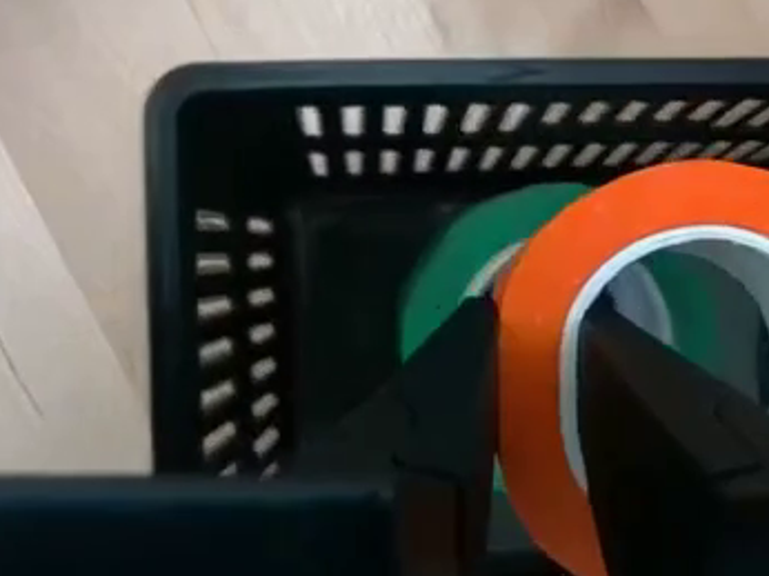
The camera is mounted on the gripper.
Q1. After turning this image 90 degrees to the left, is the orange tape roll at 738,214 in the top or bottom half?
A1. Top

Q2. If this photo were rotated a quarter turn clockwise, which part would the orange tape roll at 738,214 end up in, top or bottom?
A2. Bottom

